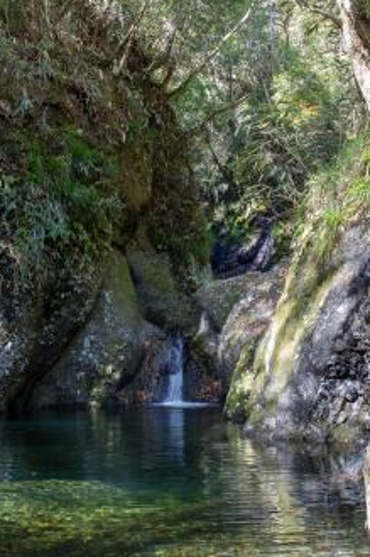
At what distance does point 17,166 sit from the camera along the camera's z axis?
1385 cm

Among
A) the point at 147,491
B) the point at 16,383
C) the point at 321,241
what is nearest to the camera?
the point at 147,491

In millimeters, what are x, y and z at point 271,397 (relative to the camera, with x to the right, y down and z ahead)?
(1096, 1507, 10362)

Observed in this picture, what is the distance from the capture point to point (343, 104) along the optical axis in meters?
19.8

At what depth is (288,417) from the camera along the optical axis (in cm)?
980

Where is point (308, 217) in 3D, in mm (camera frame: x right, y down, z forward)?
(1710, -840, 11415)

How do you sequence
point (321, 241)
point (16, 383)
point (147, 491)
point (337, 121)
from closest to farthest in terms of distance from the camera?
point (147, 491) → point (321, 241) → point (16, 383) → point (337, 121)

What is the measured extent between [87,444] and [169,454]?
1.37 metres

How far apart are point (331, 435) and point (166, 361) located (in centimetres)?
758

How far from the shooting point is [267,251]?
83.6ft

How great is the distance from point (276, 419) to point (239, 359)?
2652 millimetres

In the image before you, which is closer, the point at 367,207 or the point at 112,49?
the point at 367,207

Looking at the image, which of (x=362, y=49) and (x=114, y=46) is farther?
(x=114, y=46)

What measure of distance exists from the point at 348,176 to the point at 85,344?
6.63 meters

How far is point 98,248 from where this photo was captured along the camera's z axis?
1526 centimetres

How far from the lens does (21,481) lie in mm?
7684

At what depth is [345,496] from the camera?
6.77 m

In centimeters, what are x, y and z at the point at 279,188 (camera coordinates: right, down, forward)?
(228, -216, 1989)

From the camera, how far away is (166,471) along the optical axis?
26.9ft

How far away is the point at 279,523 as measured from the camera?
587 centimetres

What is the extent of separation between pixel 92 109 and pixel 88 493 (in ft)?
32.4

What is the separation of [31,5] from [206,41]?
6739 millimetres

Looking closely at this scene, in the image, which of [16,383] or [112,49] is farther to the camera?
[112,49]
